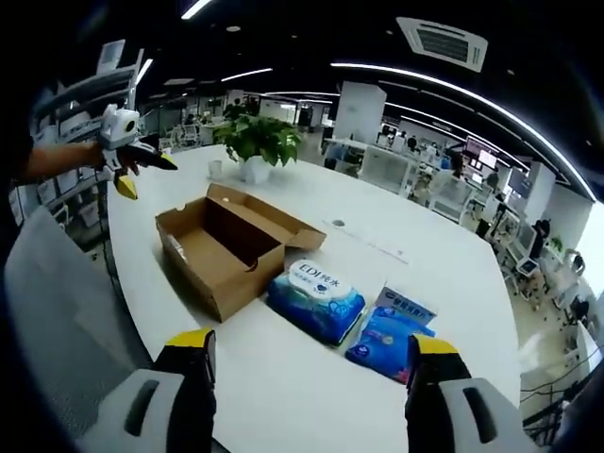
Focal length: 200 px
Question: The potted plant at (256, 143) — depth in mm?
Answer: 678

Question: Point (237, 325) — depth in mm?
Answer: 292

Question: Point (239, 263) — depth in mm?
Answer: 409

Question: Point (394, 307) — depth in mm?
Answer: 333

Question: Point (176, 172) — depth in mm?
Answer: 883

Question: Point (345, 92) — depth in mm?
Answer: 4643

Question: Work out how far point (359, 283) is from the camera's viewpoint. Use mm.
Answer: 420

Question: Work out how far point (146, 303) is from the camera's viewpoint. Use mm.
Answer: 271

